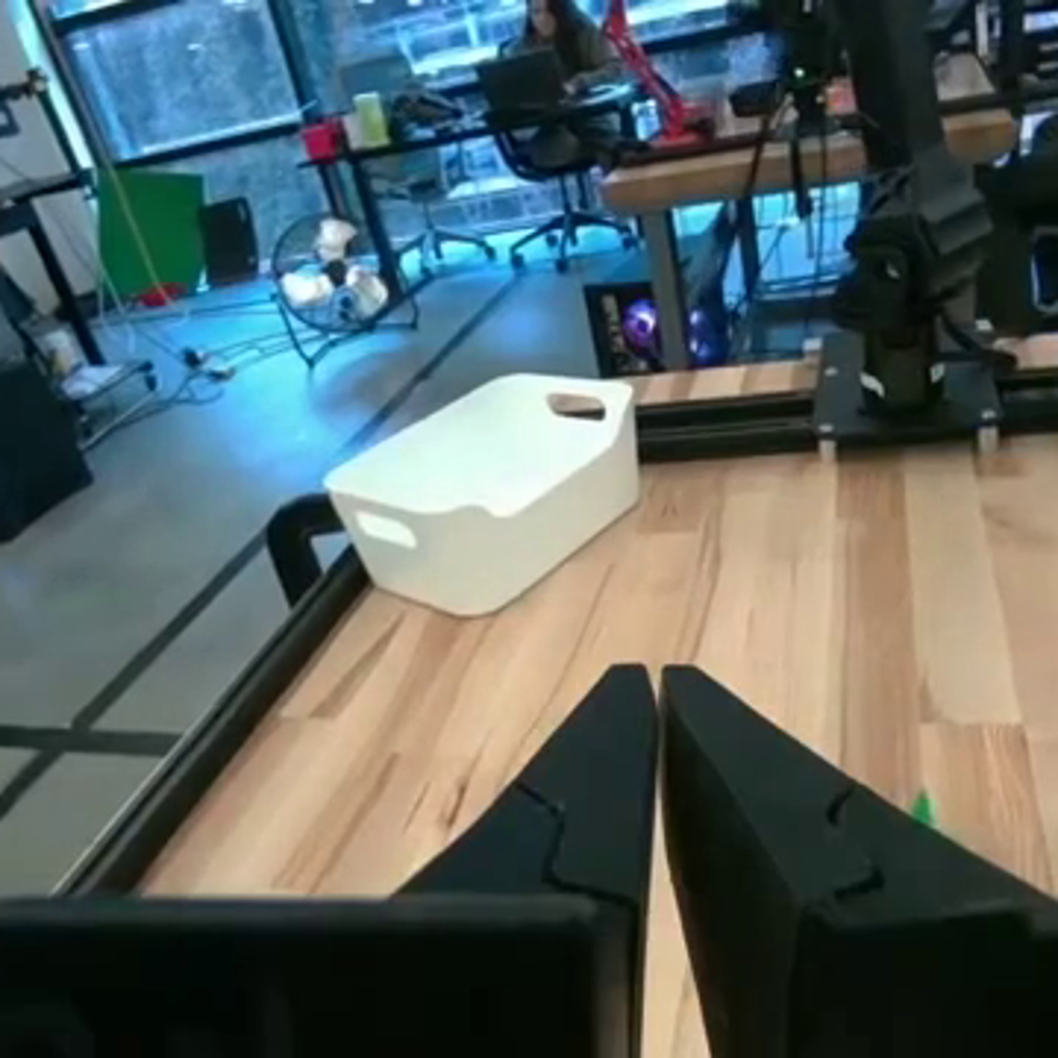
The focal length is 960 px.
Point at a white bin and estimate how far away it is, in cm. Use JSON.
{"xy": [442, 545], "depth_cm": 57.5}
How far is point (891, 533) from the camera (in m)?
0.587
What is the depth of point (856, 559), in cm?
56.9
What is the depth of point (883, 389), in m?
0.678
